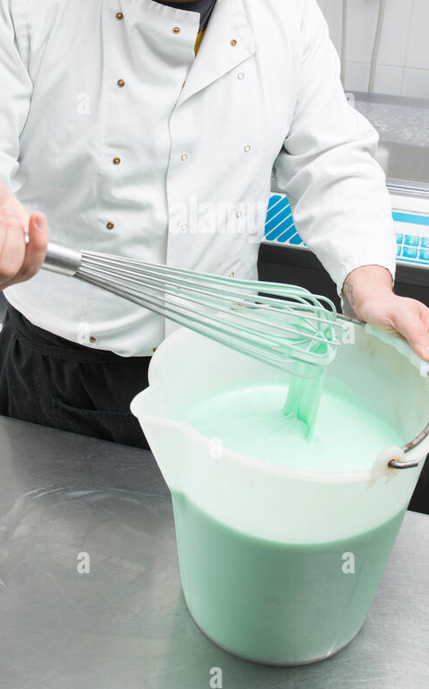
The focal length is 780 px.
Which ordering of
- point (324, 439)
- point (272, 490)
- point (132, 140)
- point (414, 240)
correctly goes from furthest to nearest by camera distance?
point (414, 240) > point (132, 140) > point (324, 439) > point (272, 490)

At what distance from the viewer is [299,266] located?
5.75 ft

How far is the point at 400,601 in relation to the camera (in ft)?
2.81

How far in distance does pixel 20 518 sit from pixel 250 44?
760 mm

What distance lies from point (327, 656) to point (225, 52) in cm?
83

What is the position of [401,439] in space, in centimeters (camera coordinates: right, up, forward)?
(19, -10, 81)

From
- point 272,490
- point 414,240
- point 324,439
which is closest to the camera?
point 272,490

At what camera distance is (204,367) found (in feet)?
2.81

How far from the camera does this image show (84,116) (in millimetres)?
1113

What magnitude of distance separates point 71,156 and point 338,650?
740mm

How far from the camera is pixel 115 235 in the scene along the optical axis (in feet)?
3.85

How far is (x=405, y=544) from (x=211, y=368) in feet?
1.03

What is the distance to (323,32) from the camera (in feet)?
4.25

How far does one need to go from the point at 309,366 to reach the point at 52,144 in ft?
2.00

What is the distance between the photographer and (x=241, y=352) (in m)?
0.79

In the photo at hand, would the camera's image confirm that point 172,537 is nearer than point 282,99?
Yes

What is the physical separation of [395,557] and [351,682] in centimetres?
18

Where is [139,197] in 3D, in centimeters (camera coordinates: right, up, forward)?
(-11, 22, 115)

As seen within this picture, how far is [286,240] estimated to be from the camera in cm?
173

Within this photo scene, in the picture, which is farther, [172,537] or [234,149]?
[234,149]

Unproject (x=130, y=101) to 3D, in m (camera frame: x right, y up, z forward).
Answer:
(-0.12, 0.36, 1.12)

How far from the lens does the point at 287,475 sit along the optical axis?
23.6 inches

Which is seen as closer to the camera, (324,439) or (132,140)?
(324,439)
